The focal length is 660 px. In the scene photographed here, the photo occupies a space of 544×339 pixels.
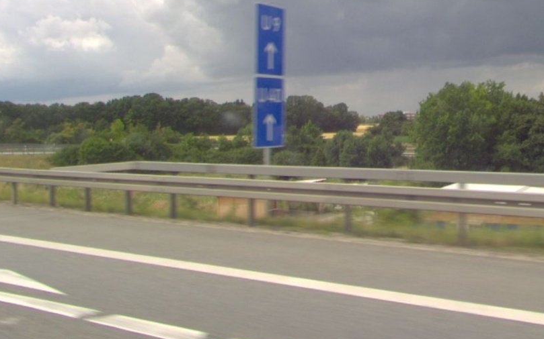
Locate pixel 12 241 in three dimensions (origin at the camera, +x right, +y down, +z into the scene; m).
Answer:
(-3.46, 0.92, 9.80)

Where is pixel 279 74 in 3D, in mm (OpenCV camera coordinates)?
(159, -1703, 12416)

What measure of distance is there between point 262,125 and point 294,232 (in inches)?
94.8

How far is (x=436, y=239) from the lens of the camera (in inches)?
369

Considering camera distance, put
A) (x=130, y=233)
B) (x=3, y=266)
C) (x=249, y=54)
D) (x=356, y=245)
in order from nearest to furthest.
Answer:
(x=3, y=266)
(x=356, y=245)
(x=130, y=233)
(x=249, y=54)

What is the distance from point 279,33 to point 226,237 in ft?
14.3

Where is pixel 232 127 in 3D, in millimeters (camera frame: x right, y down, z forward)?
(-668, -736, 12163)

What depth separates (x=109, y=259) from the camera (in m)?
8.26

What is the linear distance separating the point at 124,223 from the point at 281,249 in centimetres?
386

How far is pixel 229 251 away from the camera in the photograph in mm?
8504

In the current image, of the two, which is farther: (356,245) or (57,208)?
(57,208)

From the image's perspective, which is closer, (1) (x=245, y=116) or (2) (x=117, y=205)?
(1) (x=245, y=116)

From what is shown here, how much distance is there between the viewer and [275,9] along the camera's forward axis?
12200mm

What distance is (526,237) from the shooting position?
361 inches

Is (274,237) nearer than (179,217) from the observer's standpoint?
Yes

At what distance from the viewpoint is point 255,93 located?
11.6 m

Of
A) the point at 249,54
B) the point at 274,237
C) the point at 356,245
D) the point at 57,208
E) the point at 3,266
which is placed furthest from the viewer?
the point at 57,208

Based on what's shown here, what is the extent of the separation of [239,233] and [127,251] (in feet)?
6.11

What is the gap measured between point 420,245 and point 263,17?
5.20 m

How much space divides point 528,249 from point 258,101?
5570 millimetres

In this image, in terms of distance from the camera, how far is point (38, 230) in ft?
35.4

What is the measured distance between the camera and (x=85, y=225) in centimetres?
1135

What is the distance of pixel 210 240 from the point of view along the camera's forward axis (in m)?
9.46
